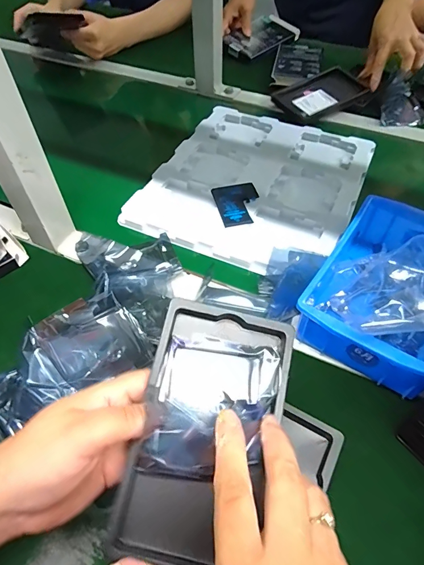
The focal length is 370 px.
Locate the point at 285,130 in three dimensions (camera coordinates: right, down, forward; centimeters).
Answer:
(12.2, -25.4, 61.8)

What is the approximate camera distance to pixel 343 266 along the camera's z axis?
425 millimetres

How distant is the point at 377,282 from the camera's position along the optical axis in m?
0.414

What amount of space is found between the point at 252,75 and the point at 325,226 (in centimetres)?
43.9

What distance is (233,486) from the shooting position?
17.7cm

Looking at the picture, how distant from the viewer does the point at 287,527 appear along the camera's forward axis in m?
0.169

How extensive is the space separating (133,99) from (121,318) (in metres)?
0.865

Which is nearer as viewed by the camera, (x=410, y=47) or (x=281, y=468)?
(x=281, y=468)

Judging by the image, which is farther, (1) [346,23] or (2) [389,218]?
(1) [346,23]

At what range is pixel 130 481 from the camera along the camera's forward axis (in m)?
0.227

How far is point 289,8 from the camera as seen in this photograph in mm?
1014

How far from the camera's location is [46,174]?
39.8 centimetres

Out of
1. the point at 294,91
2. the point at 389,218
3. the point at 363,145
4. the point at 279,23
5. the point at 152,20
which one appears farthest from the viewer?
the point at 279,23

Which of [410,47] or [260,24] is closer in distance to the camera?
[410,47]

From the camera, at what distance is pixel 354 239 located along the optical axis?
466 millimetres

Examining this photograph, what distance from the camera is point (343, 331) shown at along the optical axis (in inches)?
12.49

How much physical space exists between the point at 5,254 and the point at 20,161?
12.1 centimetres

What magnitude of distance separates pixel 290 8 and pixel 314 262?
96.9 centimetres

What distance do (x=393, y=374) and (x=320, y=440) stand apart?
0.093m

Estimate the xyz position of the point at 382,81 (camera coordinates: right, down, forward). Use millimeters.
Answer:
(306, -361, 663)

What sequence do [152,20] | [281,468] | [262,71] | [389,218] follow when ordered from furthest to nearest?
[152,20] > [262,71] > [389,218] > [281,468]

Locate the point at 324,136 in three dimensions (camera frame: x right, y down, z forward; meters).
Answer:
(0.186, -0.242, 0.611)

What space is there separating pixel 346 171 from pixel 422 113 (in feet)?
0.812
